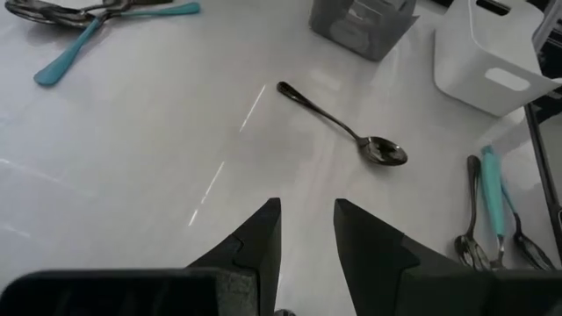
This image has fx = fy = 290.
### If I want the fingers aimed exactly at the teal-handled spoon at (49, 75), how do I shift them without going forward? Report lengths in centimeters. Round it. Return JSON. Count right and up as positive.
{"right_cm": -24, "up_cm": 4}

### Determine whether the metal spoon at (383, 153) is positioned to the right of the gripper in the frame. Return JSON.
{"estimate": true}

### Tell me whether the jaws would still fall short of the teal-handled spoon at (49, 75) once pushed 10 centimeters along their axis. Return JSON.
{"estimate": true}

